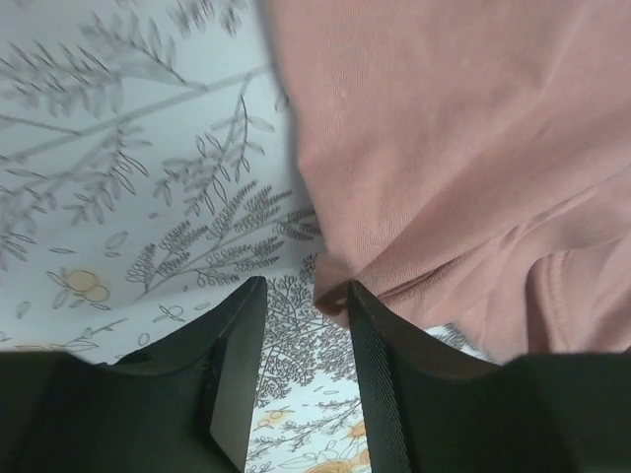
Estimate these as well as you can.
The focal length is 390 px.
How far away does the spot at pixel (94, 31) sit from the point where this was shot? It's about 10.2 centimetres away.
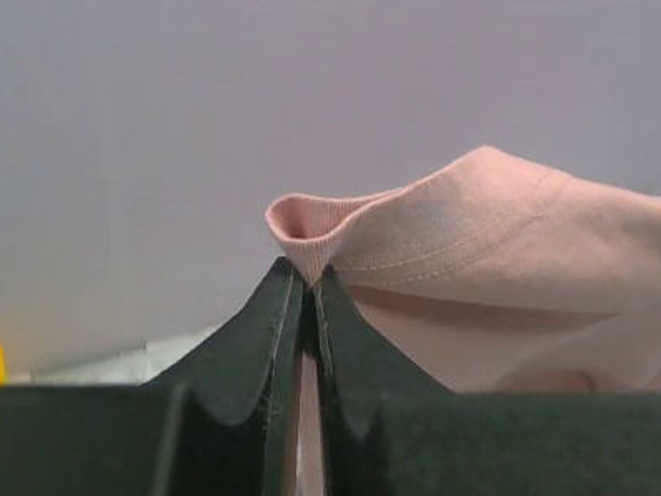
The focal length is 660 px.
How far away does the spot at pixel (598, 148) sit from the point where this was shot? It's about 89.9 centimetres away.
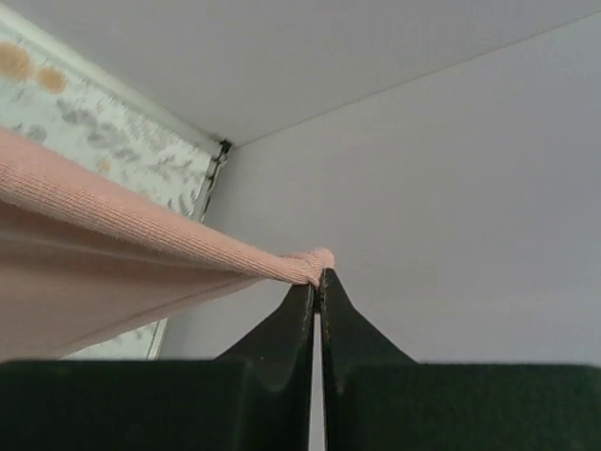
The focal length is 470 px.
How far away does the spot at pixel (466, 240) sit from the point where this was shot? It's about 37.7 centimetres away.
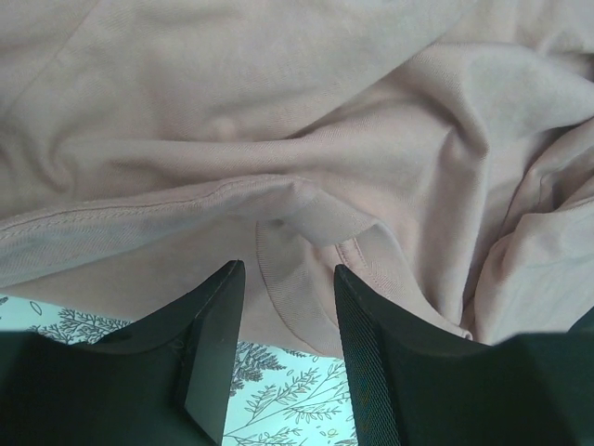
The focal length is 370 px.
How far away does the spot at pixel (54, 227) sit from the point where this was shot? It's about 11.3 centimetres away.
